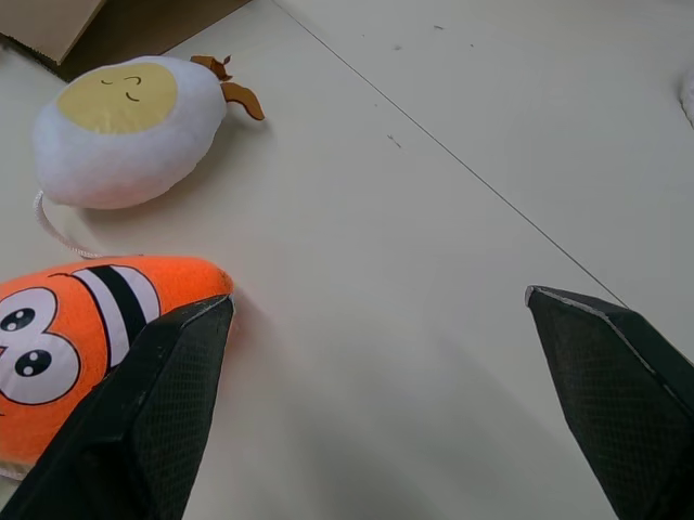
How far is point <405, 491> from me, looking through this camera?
roughly 16.0 cm

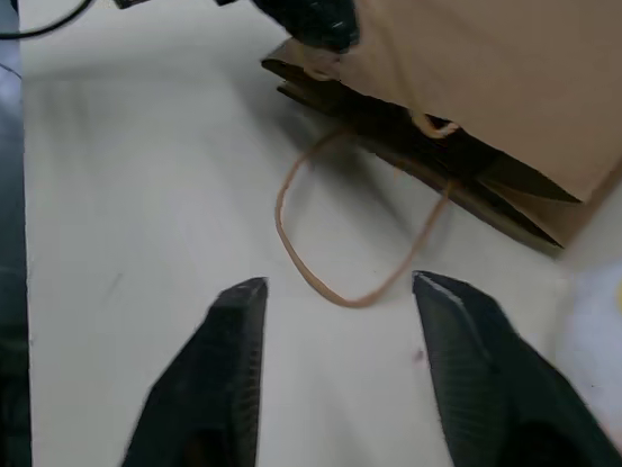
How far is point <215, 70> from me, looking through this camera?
roughly 29.7 cm

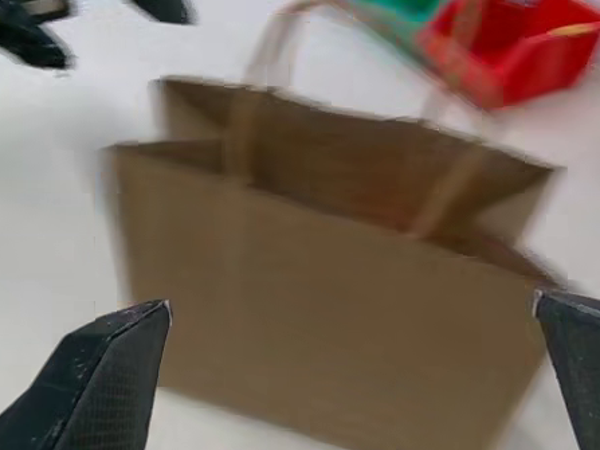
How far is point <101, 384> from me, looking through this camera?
roughly 6.9 cm

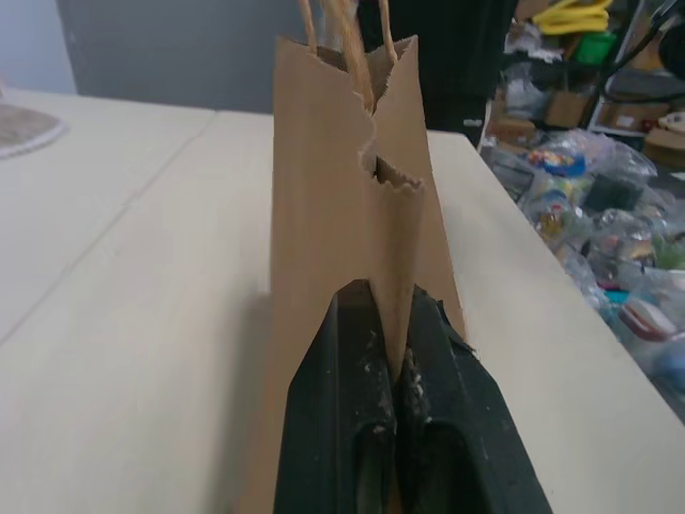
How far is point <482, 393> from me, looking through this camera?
roughly 6.1 cm

